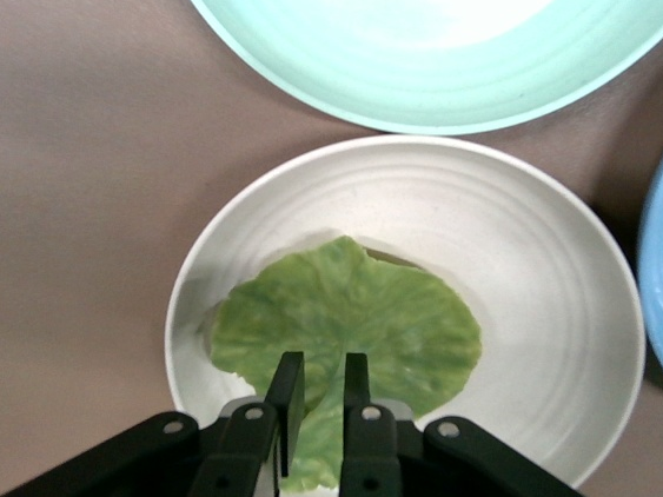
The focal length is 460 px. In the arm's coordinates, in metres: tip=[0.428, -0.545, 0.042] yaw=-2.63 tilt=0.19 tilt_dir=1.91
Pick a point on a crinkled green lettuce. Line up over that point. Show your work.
Crinkled green lettuce: pixel (329, 302)
Spot straight below the gripper: (331, 342)
Error right in the picture ≈ 0.000 m
Error up in the picture ≈ 0.020 m
Picture right, in the arm's axes = (cos(yaw), sin(yaw)) = (cos(-2.63), sin(-2.63)) = (-0.872, -0.490)
Picture up, in the arm's axes = (-sin(yaw), cos(yaw)) = (0.490, -0.872)
Move = error right · picture right + error up · picture up = 0.000 · (-0.872, -0.490) + 0.020 · (0.490, -0.872) = (0.010, -0.017) m
New position = tip + move = (0.428, -0.545) + (0.010, -0.017) = (0.438, -0.562) m
Distance to move = √(0.010² + (-0.017)²) = 0.01972 m
Lined up before the move (within 0.02 m)? 0.01972 < 0.02, so yes
